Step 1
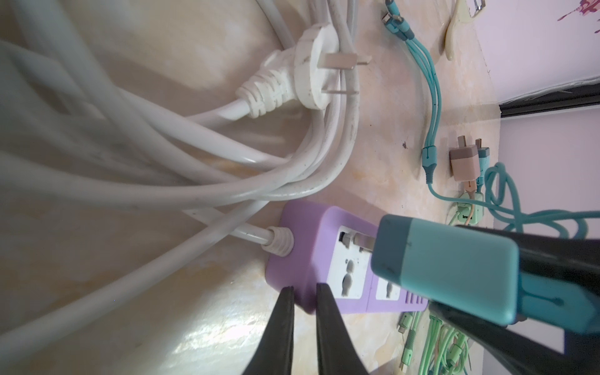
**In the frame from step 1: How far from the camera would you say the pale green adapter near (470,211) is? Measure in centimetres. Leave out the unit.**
33.0

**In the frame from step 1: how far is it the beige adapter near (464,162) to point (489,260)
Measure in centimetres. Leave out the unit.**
29.2

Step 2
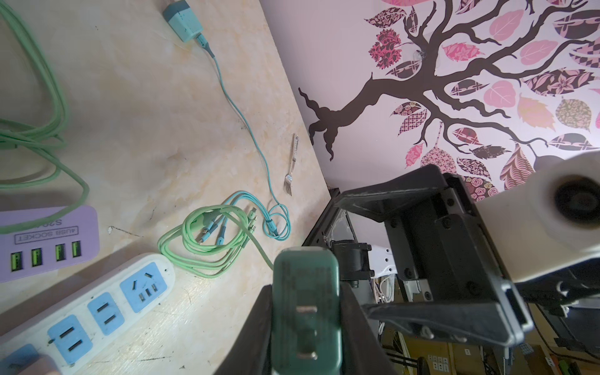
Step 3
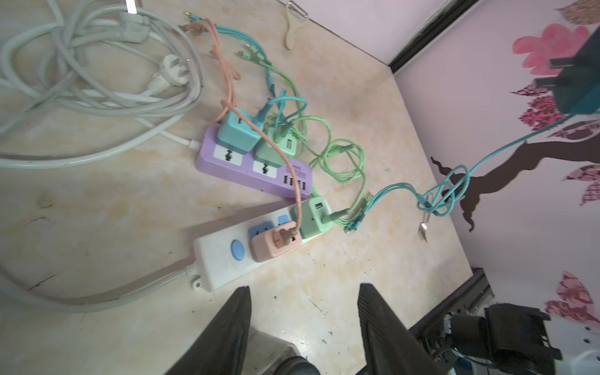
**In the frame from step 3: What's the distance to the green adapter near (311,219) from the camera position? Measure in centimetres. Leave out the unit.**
24.9

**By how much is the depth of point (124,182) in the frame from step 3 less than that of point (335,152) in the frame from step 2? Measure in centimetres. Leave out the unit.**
51.4

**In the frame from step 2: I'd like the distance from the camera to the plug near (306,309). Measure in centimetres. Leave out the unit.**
7.9

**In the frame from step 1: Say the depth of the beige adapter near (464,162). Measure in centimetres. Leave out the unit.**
30.0

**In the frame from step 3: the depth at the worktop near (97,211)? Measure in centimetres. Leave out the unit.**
19.6

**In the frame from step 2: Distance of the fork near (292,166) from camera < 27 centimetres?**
no

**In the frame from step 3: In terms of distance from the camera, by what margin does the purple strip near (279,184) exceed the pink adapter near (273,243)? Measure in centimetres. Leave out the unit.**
8.1

